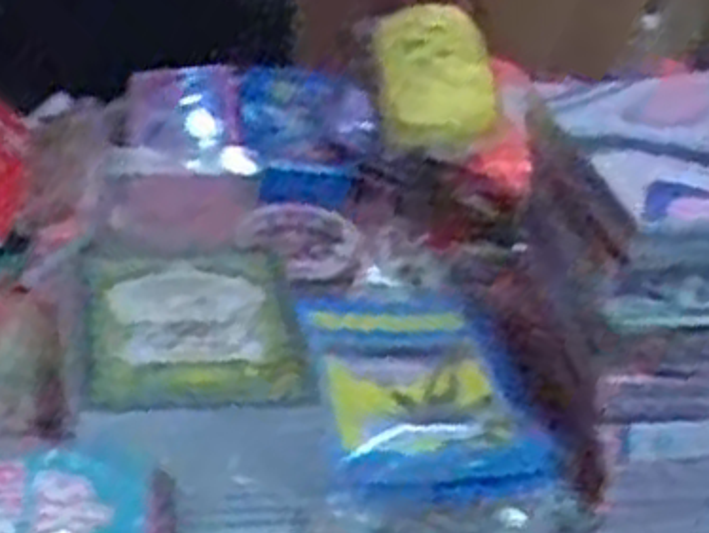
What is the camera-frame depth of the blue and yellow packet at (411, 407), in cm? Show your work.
Edges: (298, 301), (556, 474)
Actual size across the line of sight: about 21.7 cm
Size in the image = sqrt((556 - 298)^2 + (474 - 301)^2) = 311 px
Focal length: about 1330 px
Distance from the camera = focal length * actual size / size in the image = 1330 * 21.7 / 311 = 92.8 cm
